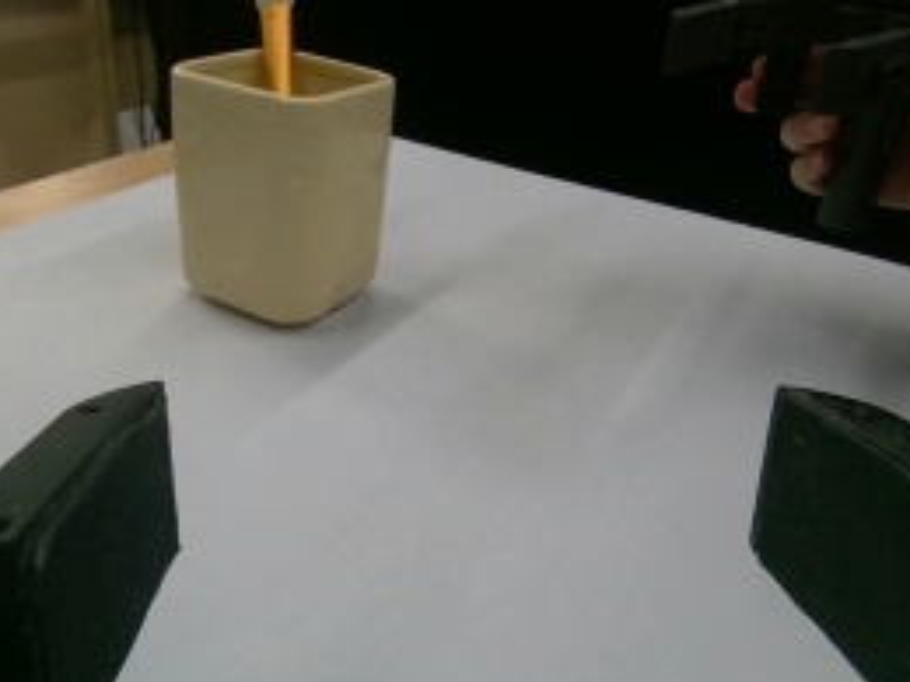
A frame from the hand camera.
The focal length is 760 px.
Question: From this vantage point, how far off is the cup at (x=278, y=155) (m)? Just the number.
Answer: 0.323

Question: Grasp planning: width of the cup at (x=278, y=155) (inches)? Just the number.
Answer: 3.8

